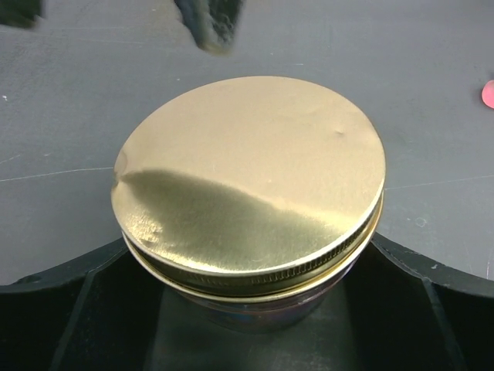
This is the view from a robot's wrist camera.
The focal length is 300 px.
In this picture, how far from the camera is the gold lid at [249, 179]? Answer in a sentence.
The camera is 8.5 cm from the gold lid at [249, 179].
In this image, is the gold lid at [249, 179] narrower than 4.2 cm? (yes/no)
no
